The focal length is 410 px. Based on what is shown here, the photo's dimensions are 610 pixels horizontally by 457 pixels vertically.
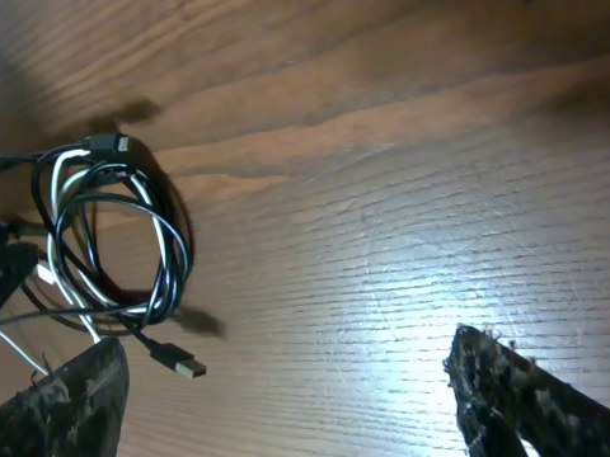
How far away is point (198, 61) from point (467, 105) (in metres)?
0.12

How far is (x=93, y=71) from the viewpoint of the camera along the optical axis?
22.1 cm

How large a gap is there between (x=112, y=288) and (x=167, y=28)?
166mm

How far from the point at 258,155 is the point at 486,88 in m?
0.10

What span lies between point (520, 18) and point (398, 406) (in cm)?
16.7

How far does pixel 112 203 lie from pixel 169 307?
2.86 inches

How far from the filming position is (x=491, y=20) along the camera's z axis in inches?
5.57

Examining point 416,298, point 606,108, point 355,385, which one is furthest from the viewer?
point 355,385

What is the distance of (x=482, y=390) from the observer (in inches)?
3.52

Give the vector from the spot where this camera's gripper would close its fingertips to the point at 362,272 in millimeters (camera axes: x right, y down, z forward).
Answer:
(32, -15, 92)

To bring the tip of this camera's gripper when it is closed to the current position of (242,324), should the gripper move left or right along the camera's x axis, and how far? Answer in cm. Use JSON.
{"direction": "left", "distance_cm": 2.8}

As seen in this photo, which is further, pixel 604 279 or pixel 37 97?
pixel 37 97

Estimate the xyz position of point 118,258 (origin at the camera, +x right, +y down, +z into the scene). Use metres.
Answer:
(-0.118, 0.019, 0.254)

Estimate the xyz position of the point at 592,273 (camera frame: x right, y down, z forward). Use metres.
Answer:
(0.101, 0.016, 0.150)

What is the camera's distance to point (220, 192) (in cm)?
20.7

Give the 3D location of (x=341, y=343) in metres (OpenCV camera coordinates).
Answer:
(0.017, 0.056, 0.202)

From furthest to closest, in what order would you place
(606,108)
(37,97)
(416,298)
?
(37,97)
(416,298)
(606,108)

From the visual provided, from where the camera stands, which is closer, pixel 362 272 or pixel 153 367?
pixel 362 272

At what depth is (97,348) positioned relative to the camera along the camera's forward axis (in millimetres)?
88

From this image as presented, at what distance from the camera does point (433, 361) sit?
0.18m

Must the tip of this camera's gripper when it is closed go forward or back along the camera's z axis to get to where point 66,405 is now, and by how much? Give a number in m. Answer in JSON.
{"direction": "back", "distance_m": 0.021}

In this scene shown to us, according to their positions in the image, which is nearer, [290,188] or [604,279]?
[604,279]

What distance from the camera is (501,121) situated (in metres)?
0.15

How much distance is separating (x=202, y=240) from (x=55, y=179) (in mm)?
107

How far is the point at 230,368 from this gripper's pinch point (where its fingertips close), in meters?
0.16

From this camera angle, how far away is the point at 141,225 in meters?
0.24

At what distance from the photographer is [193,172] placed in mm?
210
